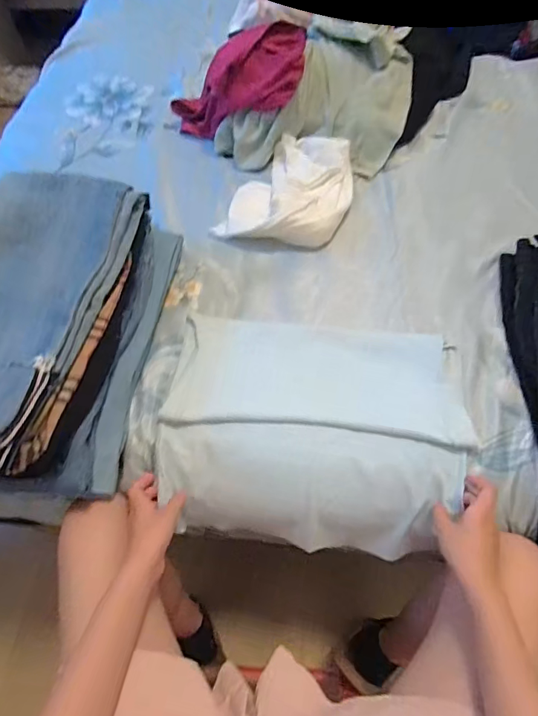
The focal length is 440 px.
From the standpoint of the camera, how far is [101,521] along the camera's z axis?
0.523 metres

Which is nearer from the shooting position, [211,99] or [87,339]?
[87,339]

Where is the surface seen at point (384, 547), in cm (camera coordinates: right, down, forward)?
(15.4, 25.3, 58.7)

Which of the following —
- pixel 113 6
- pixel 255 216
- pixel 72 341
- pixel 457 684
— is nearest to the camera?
pixel 457 684

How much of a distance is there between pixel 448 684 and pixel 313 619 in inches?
19.81

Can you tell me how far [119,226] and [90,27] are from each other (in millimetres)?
979

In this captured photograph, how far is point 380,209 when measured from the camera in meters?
0.813

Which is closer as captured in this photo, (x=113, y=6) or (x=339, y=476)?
(x=339, y=476)

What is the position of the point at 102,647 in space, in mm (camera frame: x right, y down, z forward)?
(-155, 271, 410)

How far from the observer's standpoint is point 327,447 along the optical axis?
569 mm

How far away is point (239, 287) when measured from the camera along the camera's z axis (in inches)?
28.65

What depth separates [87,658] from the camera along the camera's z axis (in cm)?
39.8

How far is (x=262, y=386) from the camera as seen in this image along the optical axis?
634 millimetres

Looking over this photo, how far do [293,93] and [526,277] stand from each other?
53.6cm

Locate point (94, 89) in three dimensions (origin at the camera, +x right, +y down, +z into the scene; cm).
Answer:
(-41.9, -64.5, 105.5)

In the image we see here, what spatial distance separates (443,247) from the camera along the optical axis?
2.476ft

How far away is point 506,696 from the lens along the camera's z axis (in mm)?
375

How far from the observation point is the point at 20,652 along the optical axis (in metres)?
0.909

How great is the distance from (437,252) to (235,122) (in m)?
0.461

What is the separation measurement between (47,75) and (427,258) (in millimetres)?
1061

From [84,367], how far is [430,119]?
87.1 centimetres

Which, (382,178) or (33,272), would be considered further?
(382,178)

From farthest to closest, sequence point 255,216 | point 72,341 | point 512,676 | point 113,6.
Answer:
point 113,6 → point 255,216 → point 72,341 → point 512,676
